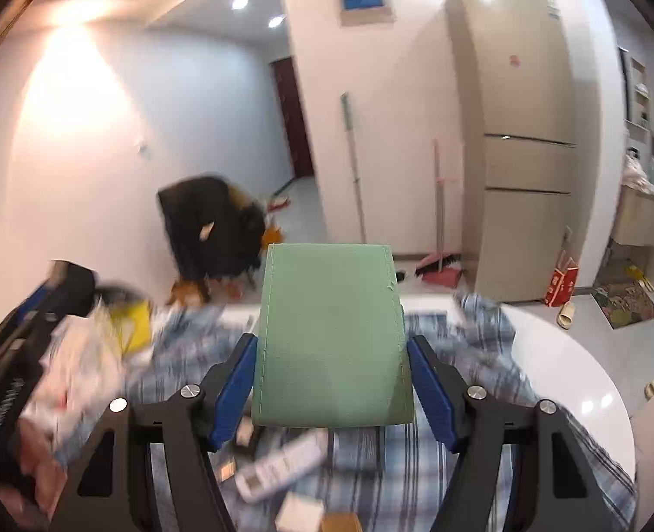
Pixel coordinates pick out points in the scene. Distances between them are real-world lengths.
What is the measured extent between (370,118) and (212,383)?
5.313 ft

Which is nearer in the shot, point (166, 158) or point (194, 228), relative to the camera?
point (194, 228)

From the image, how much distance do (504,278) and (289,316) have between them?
1489 millimetres

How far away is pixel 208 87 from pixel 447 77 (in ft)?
7.739

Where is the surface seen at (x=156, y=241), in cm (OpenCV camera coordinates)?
(-132.6, -19.2, 176.3)

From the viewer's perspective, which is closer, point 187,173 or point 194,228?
point 194,228

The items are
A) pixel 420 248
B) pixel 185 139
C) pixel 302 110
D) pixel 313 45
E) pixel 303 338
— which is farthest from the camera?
pixel 302 110

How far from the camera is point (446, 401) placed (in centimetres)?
6.8

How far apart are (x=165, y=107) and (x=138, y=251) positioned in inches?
49.66

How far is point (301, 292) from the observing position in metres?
0.126

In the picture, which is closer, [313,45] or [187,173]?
[313,45]

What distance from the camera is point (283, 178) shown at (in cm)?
407.1

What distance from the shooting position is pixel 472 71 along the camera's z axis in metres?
0.804

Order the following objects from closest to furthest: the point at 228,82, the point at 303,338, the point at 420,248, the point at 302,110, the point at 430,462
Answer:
the point at 303,338, the point at 430,462, the point at 420,248, the point at 228,82, the point at 302,110

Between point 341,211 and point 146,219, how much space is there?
1466mm

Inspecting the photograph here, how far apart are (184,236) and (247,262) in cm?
44.0

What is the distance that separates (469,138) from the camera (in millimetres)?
1139

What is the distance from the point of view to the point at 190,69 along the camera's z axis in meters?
1.845

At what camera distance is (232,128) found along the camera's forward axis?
8.804 feet

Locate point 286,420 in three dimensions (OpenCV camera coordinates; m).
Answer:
(-0.017, 0.063, 0.095)

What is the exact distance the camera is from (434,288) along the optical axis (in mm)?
1571

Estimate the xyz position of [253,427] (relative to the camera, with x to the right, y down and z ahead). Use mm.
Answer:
(-101, 220, 307)

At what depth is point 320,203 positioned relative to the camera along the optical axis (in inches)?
126.05
